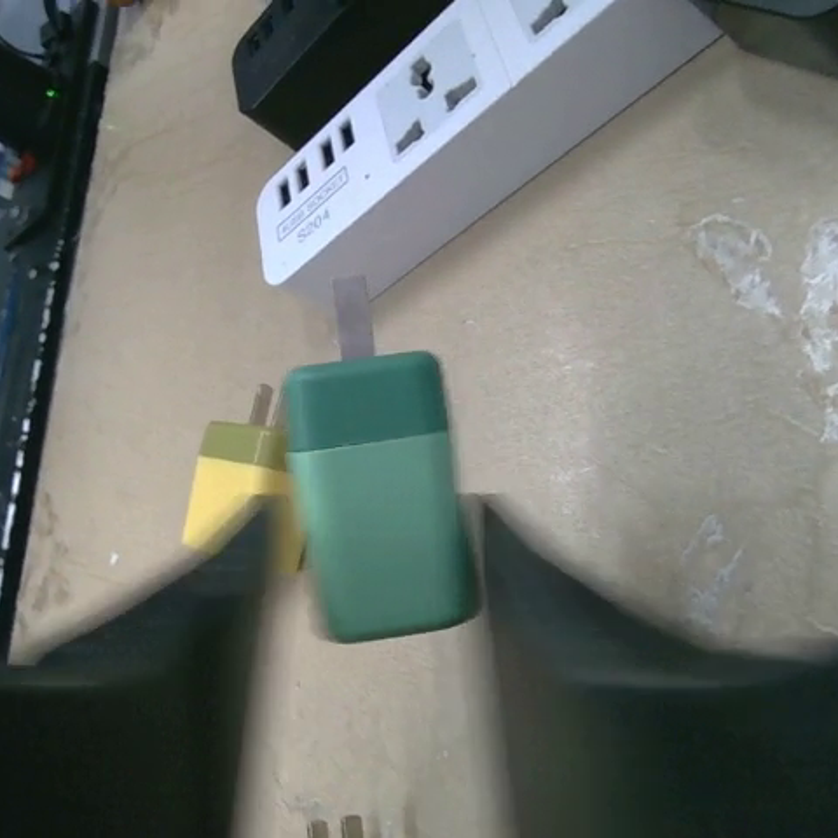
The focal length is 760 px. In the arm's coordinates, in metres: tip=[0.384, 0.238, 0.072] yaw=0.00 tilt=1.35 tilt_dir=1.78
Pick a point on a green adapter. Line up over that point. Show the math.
Green adapter: pixel (367, 402)
Going straight down, the gripper lands at: (540, 555)
Gap right in the picture ≈ 0.029 m, after correcting for the viewing angle (in raw pixels, the point is left of the landing spot)
Gap up in the picture ≈ 0.004 m
Picture right, in the arm's axes = (cos(yaw), sin(yaw)) = (cos(0.00), sin(0.00)) = (1.000, 0.000)
Picture up, in the arm's axes = (-sin(yaw), cos(yaw)) = (0.000, 1.000)
Move = gap right × picture right + gap up × picture up = 0.029 × (1.000, 0.000) + 0.004 × (0.000, 1.000) = (0.029, 0.004) m
Target = tip + move = (0.384, 0.238) + (0.029, 0.004) = (0.413, 0.242) m
Distance to move = √(0.029² + 0.004²) = 0.029 m
Already lined up (within 0.02 m)? 0.029 ≥ 0.02, so no
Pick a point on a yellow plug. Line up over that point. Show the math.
Yellow plug: pixel (243, 449)
Going straight down, the gripper lands at: (540, 555)
Gap right in the picture ≈ -0.091 m
Gap up in the picture ≈ 0.044 m
Picture right, in the arm's axes = (cos(yaw), sin(yaw)) = (cos(0.00), sin(0.00)) = (1.000, 0.000)
Picture up, in the arm's axes = (-sin(yaw), cos(yaw)) = (0.000, 1.000)
Move = gap right × picture right + gap up × picture up = -0.091 × (1.000, 0.000) + 0.044 × (0.000, 1.000) = (-0.091, 0.044) m
Target = tip + move = (0.384, 0.238) + (-0.091, 0.044) = (0.293, 0.282) m
Distance to move = √((-0.091)² + 0.044²) = 0.101 m
Already lined up (within 0.02 m)? 0.101 ≥ 0.02, so no
